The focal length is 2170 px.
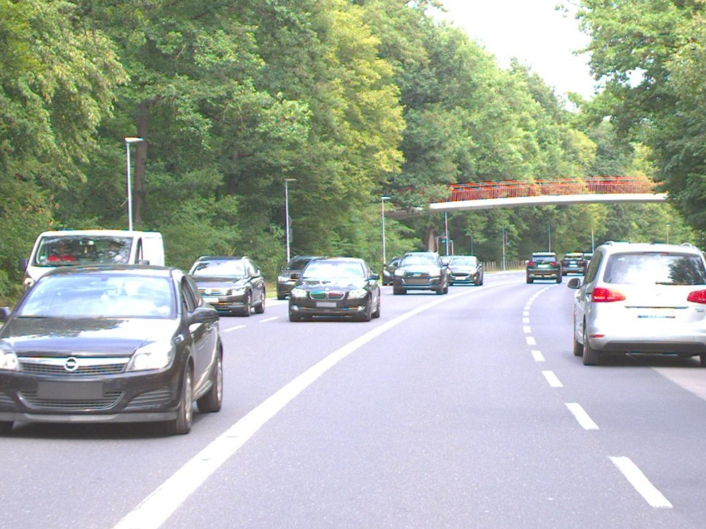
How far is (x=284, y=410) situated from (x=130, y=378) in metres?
3.57

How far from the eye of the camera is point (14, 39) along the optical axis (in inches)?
2000

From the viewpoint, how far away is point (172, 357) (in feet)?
61.1

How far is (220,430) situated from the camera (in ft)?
62.3

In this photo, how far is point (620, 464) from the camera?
15.9 meters

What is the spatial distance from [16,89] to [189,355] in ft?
127

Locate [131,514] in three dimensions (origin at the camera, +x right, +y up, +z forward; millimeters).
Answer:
(-1300, -1460, 12785)

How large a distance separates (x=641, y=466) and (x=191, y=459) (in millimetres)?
3342

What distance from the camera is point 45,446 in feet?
57.0

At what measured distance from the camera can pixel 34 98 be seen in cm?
6067

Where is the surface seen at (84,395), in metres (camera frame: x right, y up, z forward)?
(-2.26, -1.09, 18.35)

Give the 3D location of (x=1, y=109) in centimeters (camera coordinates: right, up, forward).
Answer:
(-803, 354, 5002)

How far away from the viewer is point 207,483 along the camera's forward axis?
14.7 meters

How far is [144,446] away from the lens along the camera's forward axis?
17.5 metres

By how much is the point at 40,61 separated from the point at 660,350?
25.2 meters

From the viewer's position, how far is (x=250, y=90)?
74.6m

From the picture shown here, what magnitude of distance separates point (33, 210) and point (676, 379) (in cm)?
4615

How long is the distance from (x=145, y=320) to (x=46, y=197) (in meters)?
53.9
